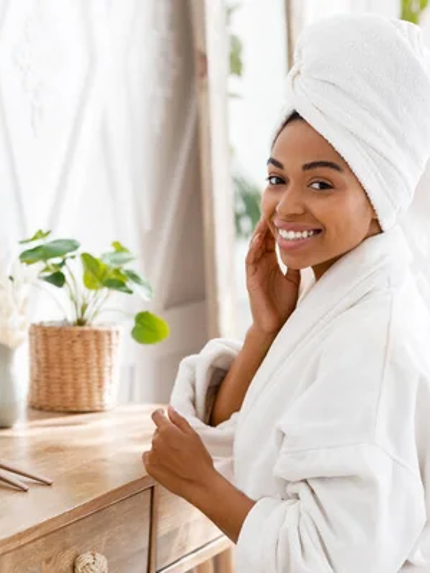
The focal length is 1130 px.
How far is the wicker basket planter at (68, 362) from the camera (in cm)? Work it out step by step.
Opposite edges: (29, 367), (116, 367)
Real size ~ 19.2 cm
Size in pixels = 116 - 29 = 87 px
Distance from the camera = focal length * real size / size in pixels = 1130 * 19.2 / 87 = 249.4 cm
